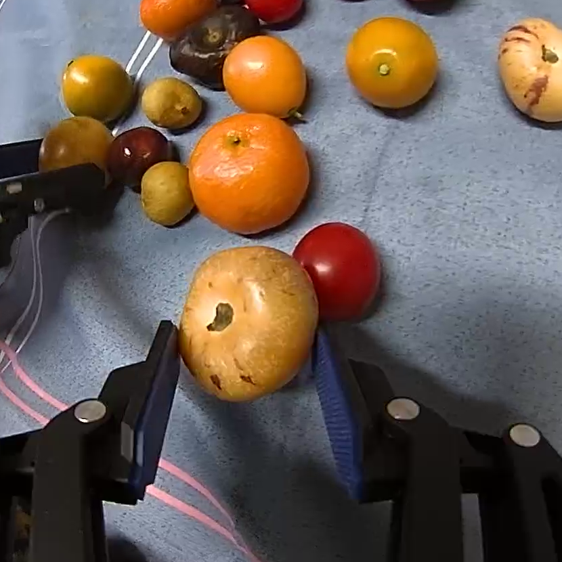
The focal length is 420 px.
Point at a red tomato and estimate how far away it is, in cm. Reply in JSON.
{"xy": [337, 270], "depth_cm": 12.3}
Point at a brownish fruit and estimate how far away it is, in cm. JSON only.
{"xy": [75, 143], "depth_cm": 18.2}
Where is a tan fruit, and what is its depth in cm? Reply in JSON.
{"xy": [248, 323], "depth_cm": 10.5}
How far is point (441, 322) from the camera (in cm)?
12.9
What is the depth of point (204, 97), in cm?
20.4
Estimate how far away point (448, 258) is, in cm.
13.5
